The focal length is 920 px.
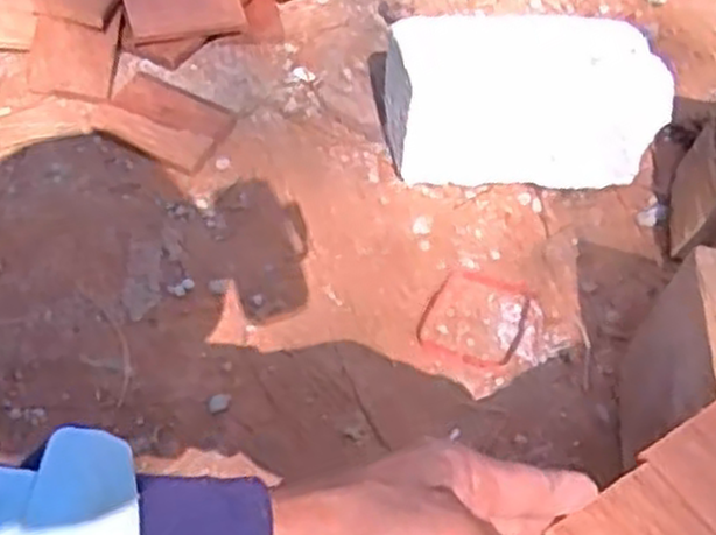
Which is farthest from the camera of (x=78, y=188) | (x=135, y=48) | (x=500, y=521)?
(x=135, y=48)

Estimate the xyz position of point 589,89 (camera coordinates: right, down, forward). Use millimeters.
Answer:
(175, -135, 699)

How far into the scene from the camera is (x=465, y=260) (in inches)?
26.59

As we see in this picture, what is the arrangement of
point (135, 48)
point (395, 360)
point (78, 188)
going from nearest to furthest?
1. point (395, 360)
2. point (78, 188)
3. point (135, 48)

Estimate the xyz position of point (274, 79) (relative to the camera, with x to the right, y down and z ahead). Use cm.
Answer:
(-7.3, -16.4, 80.4)

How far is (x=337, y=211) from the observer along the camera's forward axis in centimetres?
69.0

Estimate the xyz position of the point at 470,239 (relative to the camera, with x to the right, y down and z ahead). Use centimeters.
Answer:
(8.4, -2.1, 69.1)

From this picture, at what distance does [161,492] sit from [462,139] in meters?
0.49

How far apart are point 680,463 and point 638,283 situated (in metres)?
0.28

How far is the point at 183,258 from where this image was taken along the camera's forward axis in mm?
643

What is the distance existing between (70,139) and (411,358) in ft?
1.05

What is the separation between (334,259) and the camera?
2.160ft

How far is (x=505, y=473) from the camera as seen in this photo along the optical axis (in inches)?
13.53

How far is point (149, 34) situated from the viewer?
786 millimetres

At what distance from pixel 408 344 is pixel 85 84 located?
352 mm

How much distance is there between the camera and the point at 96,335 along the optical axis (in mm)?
610

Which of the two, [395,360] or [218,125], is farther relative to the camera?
[218,125]

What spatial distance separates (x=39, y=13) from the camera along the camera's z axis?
77.6 centimetres

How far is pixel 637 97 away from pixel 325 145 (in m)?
0.25

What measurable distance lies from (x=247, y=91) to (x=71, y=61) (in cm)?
14.6

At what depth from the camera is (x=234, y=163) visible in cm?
72.1

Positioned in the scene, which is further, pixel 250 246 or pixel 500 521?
pixel 250 246

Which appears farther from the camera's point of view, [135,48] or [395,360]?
[135,48]
